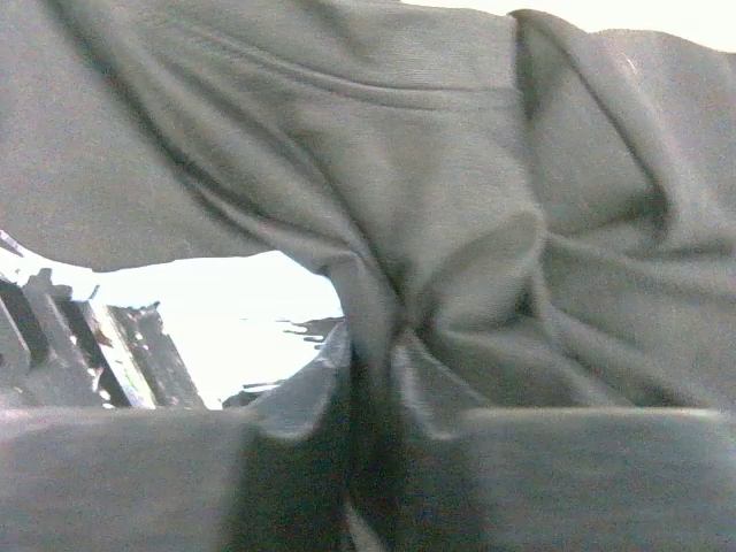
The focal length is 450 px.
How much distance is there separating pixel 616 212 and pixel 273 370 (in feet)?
0.38

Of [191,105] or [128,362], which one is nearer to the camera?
[191,105]

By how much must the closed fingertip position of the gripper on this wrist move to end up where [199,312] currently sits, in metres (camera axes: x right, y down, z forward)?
(-0.058, -0.006, 0.001)

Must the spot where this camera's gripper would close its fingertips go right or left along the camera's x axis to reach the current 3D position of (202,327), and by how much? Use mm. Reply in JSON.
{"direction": "left", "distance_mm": 57}

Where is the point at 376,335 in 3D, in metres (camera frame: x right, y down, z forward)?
(0.000, 0.015, 0.129)

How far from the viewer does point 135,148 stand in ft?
0.46

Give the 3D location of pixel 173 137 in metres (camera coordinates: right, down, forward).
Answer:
(-0.062, -0.045, 0.138)

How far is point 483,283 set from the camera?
127 mm

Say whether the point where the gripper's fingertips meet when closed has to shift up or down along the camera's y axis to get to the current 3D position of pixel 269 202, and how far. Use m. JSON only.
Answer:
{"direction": "up", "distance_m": 0.040}

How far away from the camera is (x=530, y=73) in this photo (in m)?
0.13

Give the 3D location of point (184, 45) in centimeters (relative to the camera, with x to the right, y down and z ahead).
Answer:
(-5.7, -7.0, 13.2)

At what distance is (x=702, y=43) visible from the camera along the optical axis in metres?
0.12

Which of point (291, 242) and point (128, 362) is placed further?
point (128, 362)

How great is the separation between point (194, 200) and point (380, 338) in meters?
0.07

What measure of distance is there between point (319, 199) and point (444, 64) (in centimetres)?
5.2

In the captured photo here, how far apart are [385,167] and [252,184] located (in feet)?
0.13

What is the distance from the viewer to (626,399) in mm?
132

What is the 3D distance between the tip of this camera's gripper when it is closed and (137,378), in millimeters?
86

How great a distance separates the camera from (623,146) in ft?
0.41

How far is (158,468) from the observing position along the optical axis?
0.104 ft

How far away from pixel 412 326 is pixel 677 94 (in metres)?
0.10

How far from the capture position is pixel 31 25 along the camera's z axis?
0.14m

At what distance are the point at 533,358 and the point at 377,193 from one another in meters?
0.06

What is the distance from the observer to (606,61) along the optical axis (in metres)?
0.12

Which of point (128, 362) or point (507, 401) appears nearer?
point (507, 401)
